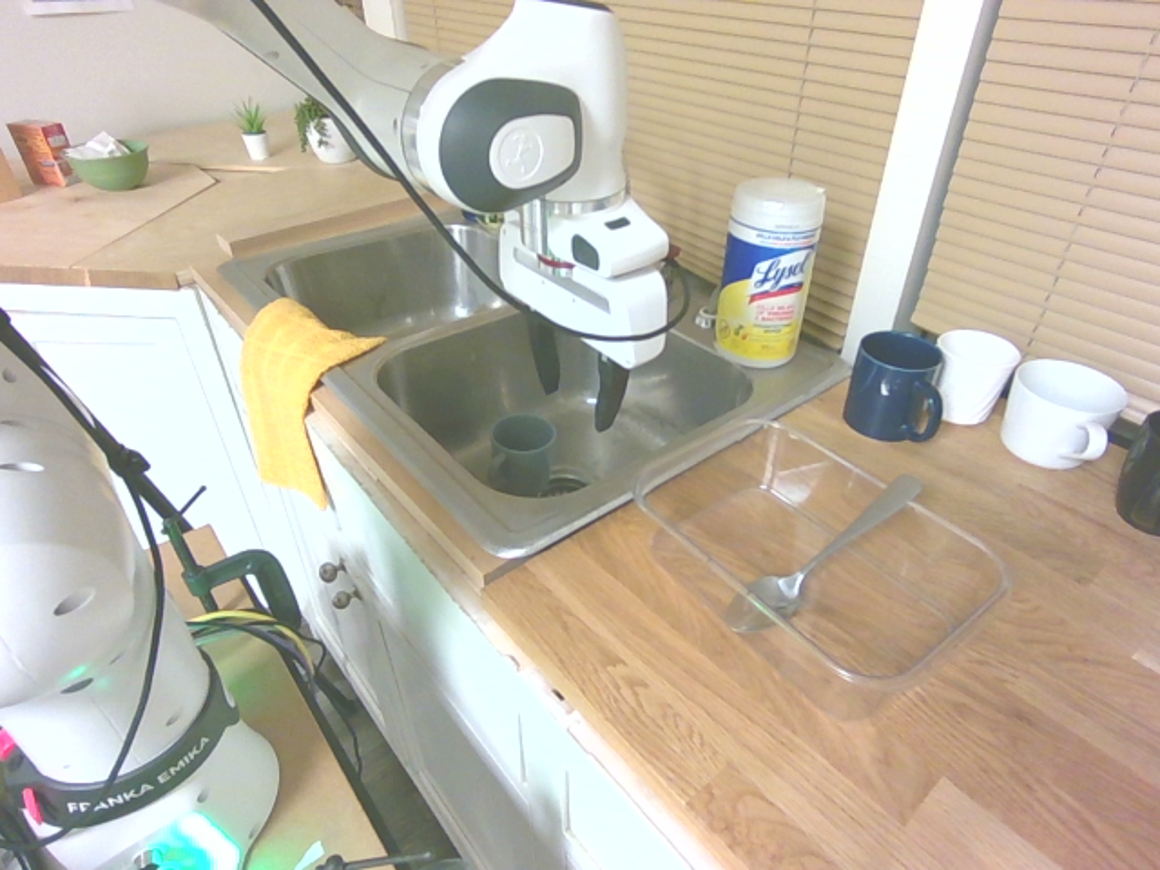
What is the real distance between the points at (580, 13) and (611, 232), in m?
0.14
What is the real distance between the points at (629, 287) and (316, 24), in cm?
27.0
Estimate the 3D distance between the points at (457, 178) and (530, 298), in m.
0.21
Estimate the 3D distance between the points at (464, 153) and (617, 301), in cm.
15.8
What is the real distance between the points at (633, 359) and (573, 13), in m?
0.24
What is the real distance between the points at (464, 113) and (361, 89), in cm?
11.2
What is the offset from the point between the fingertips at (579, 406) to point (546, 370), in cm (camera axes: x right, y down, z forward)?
-3.2, -3.6, 0.6
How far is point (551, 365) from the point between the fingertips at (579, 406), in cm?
5.0
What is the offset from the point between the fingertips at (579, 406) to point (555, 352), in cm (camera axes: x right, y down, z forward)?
-2.3, -5.4, 0.2
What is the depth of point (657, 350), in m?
0.58
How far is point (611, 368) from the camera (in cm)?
61.3
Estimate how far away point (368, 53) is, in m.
0.50
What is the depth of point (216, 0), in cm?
38.2
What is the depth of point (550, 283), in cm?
62.4
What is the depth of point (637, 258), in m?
0.53
